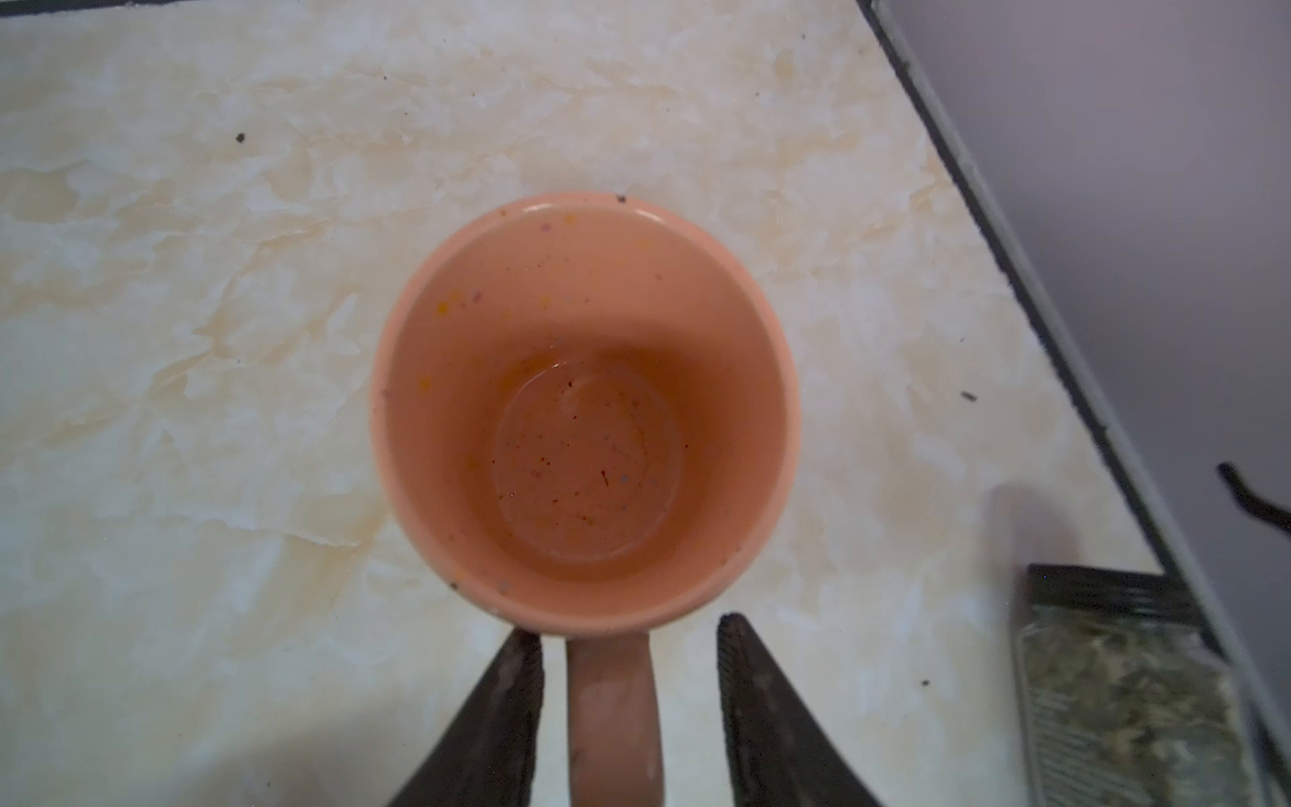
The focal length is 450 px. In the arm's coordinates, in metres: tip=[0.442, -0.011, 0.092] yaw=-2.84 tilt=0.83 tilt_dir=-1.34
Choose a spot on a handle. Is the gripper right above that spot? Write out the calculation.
Handle: at (616, 754)
Spot straight below the gripper: (621, 641)
Offset right in the picture ≈ -0.001 m
Offset up in the picture ≈ -0.016 m
Picture right, in the arm's axes = (cos(yaw), sin(yaw)) = (cos(-2.84), sin(-2.84)) = (-0.955, -0.297)
Picture up, in the arm's axes = (-sin(yaw), cos(yaw)) = (0.297, -0.955)
Move = offset right * picture right + offset up * picture up = -0.001 * (-0.955, -0.297) + (-0.016) * (0.297, -0.955) = (-0.004, 0.016) m
Target = tip + move = (0.442, -0.011) + (-0.004, 0.016) = (0.438, 0.005) m
Length of the move = sqrt((-0.004)^2 + 0.016^2) = 0.016 m
Lined up (within 0.02 m)? 0.016 < 0.02, so yes
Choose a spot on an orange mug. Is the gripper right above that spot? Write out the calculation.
Orange mug: at (589, 421)
Spot straight below the gripper: (621, 641)
Offset right in the picture ≈ -0.007 m
Offset up in the picture ≈ 0.064 m
Picture right, in the arm's axes = (cos(yaw), sin(yaw)) = (cos(-2.84), sin(-2.84)) = (-0.955, -0.297)
Picture up, in the arm's axes = (-sin(yaw), cos(yaw)) = (0.297, -0.955)
Move = offset right * picture right + offset up * picture up = -0.007 * (-0.955, -0.297) + 0.064 * (0.297, -0.955) = (0.026, -0.059) m
Target = tip + move = (0.442, -0.011) + (0.026, -0.059) = (0.468, -0.070) m
Length of the move = sqrt(0.026^2 + (-0.059)^2) = 0.064 m
Lined up (within 0.02 m)? 0.064 >= 0.02, so no
